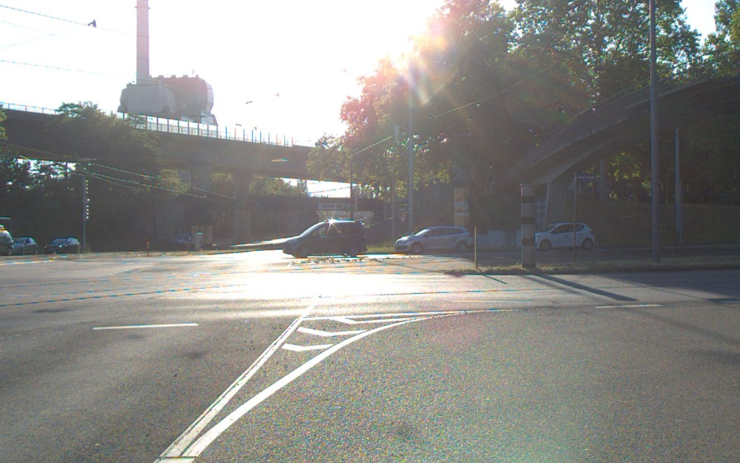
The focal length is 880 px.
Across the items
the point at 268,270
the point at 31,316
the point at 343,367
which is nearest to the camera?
the point at 343,367

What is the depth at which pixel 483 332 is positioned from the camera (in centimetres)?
1239

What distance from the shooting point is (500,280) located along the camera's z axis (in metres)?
22.7

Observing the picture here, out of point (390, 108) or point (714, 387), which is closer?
point (714, 387)

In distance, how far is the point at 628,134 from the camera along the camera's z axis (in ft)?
155

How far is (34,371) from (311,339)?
3545 millimetres

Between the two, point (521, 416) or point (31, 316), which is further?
point (31, 316)

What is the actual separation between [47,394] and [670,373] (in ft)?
20.3

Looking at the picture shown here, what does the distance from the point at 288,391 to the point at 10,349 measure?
4.68 metres

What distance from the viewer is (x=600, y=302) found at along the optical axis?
16930 mm

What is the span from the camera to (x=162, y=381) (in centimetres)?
878

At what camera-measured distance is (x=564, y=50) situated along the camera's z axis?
66.2 m

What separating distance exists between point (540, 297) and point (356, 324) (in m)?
5.61

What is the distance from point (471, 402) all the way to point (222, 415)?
2.09 m

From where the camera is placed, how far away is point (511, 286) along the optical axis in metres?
20.8

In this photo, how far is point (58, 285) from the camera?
22709 mm

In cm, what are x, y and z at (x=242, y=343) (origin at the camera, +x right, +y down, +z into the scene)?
(-166, 138, 1165)

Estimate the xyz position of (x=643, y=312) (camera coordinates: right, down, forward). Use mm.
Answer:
(4752, 1341, 15071)

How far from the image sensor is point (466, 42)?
7146 centimetres

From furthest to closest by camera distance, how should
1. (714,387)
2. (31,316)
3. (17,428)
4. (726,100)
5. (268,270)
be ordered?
(726,100) → (268,270) → (31,316) → (714,387) → (17,428)

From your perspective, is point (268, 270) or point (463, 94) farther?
point (463, 94)

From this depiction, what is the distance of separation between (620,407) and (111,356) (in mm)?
5995

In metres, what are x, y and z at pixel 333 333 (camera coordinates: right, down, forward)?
(-0.50, 1.34, 12.30)
